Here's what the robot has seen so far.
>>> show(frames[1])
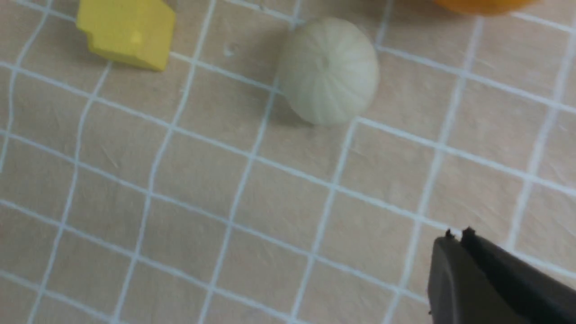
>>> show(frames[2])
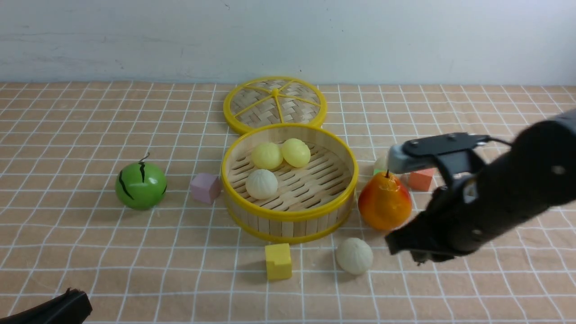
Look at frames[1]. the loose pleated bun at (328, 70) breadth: 4.8 centimeters
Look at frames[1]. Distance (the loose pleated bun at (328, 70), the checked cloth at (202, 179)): 9.3 centimeters
